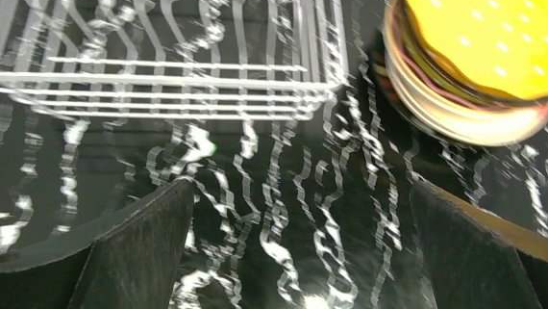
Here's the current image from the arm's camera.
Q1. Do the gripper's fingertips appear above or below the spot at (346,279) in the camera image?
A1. Above

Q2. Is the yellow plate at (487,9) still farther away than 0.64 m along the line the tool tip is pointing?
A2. No

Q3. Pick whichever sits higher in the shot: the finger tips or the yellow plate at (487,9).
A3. The yellow plate at (487,9)

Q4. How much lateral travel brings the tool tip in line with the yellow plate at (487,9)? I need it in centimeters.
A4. Right: 18.5 cm

